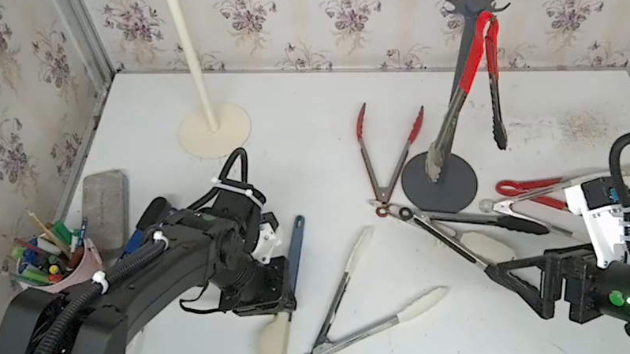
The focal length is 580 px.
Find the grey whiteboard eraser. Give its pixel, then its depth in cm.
(104, 195), 99.6 cm
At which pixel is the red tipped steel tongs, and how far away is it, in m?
(382, 191), 1.025 m
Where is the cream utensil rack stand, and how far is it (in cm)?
(209, 129), 112.1 cm
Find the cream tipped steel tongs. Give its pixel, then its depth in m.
(323, 344), 0.848 m
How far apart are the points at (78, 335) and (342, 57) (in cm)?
87.8
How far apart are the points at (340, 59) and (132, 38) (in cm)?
43.4
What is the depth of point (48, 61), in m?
1.06
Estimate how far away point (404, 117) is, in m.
1.15
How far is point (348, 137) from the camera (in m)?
1.12
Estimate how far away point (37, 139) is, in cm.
101.4
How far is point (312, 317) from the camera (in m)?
0.89
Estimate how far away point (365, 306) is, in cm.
90.0
